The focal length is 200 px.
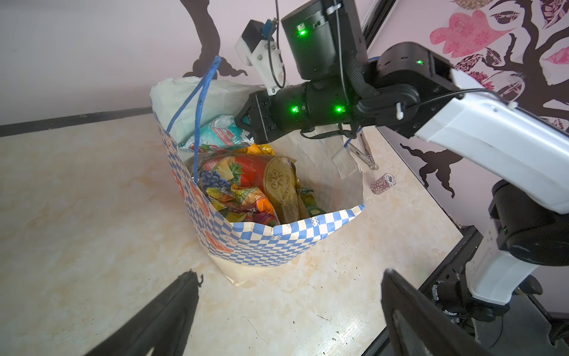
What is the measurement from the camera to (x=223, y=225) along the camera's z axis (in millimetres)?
218

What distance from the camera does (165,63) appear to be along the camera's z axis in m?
0.516

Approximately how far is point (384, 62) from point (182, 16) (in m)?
0.484

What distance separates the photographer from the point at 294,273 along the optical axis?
449mm

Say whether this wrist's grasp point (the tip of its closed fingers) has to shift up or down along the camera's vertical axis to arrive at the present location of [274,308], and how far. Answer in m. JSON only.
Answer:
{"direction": "down", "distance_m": 0.213}

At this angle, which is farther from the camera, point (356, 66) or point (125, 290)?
point (125, 290)

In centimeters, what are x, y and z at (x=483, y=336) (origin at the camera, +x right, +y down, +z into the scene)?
(49.7, 39.5, 50.1)

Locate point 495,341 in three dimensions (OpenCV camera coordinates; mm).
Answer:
(529, 409, 503)

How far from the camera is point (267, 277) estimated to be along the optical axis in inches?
16.86

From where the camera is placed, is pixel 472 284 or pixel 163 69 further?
pixel 163 69

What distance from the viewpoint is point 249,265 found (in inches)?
13.96

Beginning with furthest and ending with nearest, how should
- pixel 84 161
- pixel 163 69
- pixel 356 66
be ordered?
pixel 163 69
pixel 84 161
pixel 356 66

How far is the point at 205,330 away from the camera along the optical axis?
0.356 metres

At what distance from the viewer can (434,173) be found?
763 millimetres

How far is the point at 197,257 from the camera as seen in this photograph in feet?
1.339

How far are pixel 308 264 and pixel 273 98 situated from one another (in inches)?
14.30

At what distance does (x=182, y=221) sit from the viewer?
433 millimetres

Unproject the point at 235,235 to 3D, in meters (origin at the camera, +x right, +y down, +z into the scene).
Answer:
(-0.058, 0.068, 0.222)

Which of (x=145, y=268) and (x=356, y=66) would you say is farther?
(x=145, y=268)

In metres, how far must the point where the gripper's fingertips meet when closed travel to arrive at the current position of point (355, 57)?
0.199

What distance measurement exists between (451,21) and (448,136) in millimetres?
648

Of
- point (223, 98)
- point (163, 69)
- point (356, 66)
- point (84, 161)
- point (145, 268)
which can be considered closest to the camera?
point (356, 66)

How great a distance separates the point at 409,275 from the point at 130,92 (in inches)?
34.12

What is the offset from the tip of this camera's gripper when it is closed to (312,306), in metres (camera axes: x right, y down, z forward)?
(0.055, 0.224, 0.331)

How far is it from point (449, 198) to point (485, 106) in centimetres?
71.3

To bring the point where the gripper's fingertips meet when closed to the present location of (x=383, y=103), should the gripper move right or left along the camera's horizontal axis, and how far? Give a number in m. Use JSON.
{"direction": "right", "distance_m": 0.095}

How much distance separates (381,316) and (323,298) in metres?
0.147
